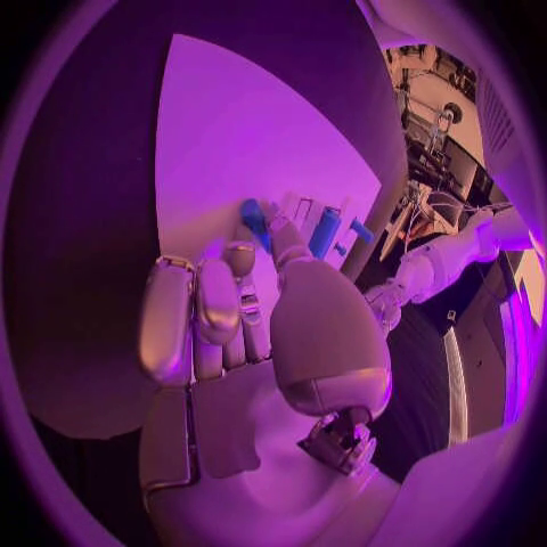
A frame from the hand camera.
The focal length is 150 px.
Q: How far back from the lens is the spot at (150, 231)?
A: 82 millimetres
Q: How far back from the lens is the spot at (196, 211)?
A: 95 millimetres
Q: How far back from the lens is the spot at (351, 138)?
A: 145 millimetres
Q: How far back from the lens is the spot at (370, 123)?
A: 149 millimetres
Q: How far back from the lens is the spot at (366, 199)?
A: 263 millimetres
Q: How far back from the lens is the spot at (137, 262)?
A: 84 millimetres
